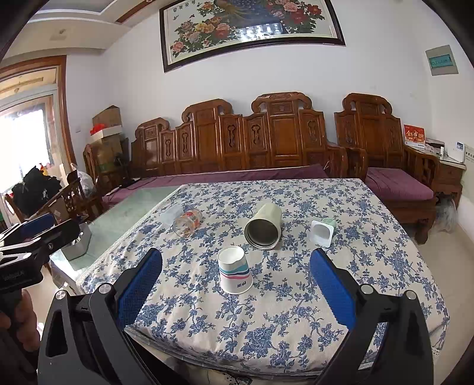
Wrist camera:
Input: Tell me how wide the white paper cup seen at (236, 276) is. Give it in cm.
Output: Roughly 5.9 cm.
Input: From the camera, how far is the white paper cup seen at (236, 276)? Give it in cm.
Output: Roughly 32.7 cm.
